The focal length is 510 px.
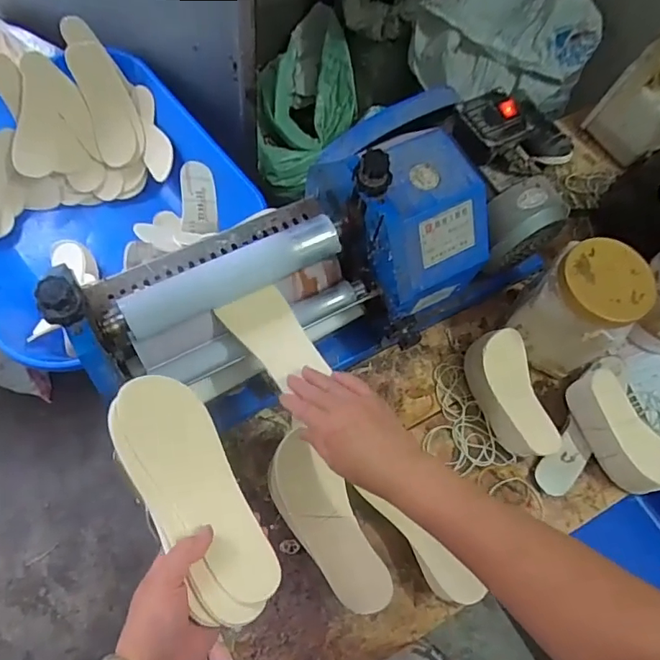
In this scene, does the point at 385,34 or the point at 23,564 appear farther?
the point at 385,34

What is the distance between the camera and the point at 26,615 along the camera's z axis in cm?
114.6

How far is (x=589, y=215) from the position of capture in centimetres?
92.9

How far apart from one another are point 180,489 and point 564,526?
53.3cm

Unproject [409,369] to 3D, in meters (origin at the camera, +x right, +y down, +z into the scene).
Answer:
(0.118, 0.062, 0.764)

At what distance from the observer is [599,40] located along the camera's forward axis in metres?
1.421

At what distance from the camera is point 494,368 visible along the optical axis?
0.702 metres

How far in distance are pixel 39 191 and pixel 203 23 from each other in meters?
0.474

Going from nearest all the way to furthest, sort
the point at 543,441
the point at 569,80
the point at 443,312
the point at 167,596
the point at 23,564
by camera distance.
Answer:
the point at 167,596
the point at 543,441
the point at 443,312
the point at 23,564
the point at 569,80

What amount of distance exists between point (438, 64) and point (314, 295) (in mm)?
1028

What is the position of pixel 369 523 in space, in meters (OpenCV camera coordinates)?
(0.052, 0.260, 0.661)

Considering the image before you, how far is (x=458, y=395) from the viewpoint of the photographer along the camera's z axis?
29.62 inches

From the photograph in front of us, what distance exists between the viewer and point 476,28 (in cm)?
136.9

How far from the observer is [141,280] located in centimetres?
62.8

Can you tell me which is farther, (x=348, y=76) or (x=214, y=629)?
(x=348, y=76)

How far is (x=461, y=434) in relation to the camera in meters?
0.728

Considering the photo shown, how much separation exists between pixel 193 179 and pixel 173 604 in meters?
0.731

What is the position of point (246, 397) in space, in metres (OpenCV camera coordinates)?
(-0.112, 0.092, 0.671)

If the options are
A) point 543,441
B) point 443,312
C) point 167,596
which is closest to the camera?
point 167,596

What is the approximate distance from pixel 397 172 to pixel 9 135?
33.39 inches

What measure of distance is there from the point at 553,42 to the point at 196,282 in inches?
49.59

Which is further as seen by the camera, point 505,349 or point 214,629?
point 505,349

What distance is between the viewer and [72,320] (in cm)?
46.2
